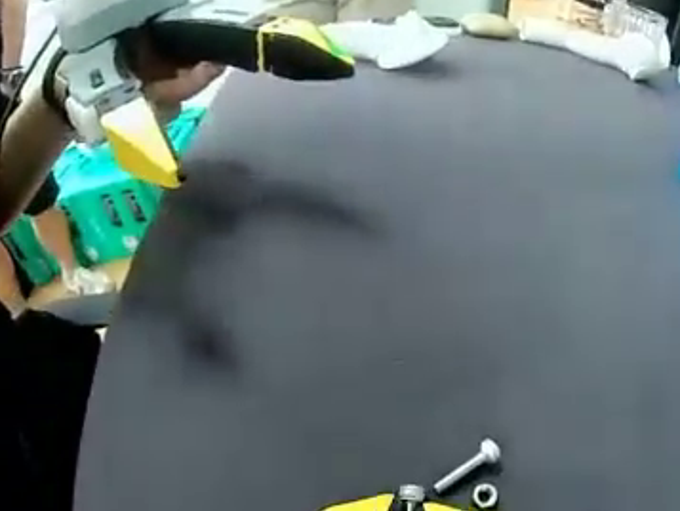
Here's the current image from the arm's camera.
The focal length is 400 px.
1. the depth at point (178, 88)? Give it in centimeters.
~22.7cm
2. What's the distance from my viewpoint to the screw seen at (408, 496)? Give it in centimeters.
~10.7cm
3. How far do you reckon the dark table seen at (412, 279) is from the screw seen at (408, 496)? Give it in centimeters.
~9.2cm
